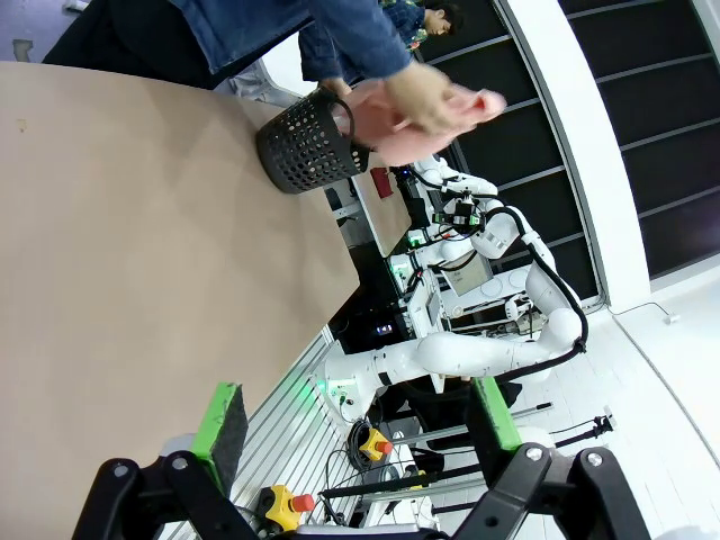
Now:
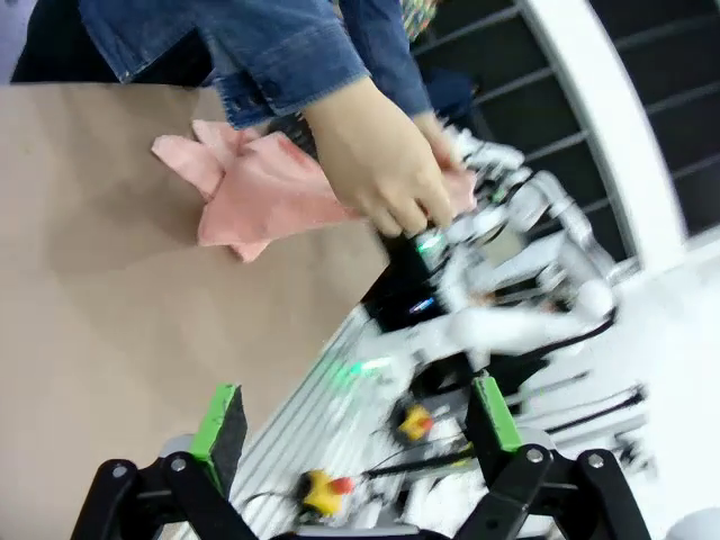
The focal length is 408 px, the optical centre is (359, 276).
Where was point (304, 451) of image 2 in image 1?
[265, 466]
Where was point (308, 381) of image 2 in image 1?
[273, 396]
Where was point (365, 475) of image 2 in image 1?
[322, 494]
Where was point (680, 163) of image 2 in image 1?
[654, 202]
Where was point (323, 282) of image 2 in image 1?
[295, 297]
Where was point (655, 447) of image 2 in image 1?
hidden
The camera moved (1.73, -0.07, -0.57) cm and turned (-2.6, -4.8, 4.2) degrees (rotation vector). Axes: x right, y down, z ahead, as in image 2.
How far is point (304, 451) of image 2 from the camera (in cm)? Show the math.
Same point in image 1: (265, 466)
Lens distortion: too large to triangulate
Depth by eye ≈ 83.8 cm
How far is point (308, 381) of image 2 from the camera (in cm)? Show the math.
Same point in image 1: (273, 396)
Lens distortion: small
Without the rotation = (273, 396) rotated by (2.6, 4.8, -4.2) degrees = (317, 379)
Shift in x = 317 - 308 = 9 px, too small to triangulate
Depth by eye ≈ 94.5 cm
